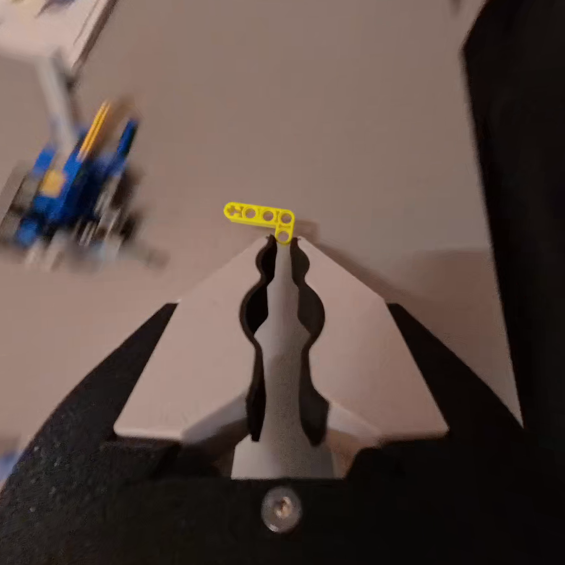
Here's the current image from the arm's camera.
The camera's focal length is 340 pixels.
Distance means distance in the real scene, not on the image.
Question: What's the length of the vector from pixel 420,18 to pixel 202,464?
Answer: 24.4 cm.

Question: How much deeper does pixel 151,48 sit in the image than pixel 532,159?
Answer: 5.1 cm.

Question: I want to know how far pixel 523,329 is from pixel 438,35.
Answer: 16.6 cm.

